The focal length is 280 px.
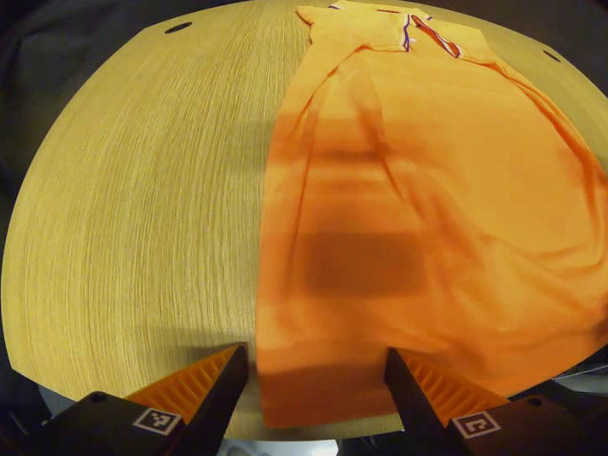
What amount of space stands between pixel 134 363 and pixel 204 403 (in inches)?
4.26

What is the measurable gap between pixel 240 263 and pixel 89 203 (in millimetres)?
176

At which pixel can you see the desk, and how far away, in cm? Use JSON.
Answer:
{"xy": [131, 188], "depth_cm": 19.7}

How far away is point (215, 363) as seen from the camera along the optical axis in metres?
0.119

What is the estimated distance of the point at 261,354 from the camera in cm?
14.3

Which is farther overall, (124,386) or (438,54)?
(438,54)

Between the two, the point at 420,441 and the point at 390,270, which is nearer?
the point at 420,441

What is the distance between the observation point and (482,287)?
144 millimetres

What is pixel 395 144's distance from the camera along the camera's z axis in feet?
0.618

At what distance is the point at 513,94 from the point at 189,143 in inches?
13.96

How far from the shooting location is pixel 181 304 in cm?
15.9

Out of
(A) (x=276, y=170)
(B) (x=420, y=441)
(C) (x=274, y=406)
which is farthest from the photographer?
(A) (x=276, y=170)

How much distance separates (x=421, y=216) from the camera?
16.7cm

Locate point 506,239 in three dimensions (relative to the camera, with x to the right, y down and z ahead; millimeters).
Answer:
(143, 7, 154)

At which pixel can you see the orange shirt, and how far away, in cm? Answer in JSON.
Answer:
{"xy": [421, 214], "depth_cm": 16.8}

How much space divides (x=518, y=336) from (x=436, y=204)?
12.1 cm

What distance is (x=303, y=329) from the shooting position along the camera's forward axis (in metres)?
0.147

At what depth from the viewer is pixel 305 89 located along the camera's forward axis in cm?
22.0

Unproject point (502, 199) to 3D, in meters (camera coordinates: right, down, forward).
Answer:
(0.150, -0.028, 0.167)
